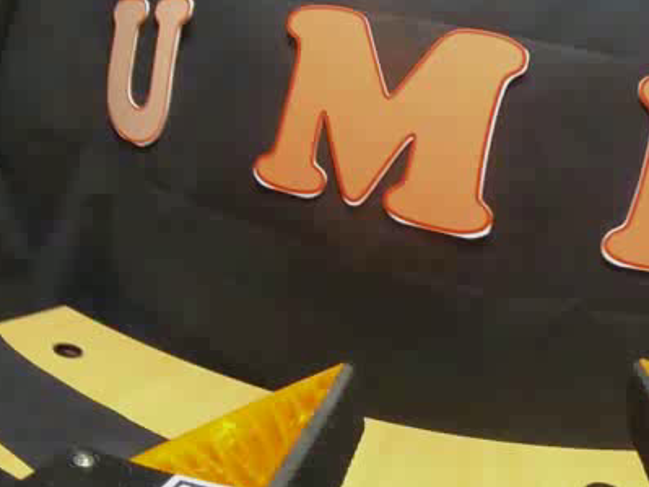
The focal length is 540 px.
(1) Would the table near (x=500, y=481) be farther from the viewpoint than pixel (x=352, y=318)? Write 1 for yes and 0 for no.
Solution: 0
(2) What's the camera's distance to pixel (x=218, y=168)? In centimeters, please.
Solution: Roughly 78.2 cm from the viewpoint.
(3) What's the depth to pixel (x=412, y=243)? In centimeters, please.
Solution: Roughly 70.0 cm from the viewpoint.
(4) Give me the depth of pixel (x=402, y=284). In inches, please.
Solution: Around 28.4 in.
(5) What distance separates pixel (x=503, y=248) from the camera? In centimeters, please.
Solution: Around 65.9 cm.
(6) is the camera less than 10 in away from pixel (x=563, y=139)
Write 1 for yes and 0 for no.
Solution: 0
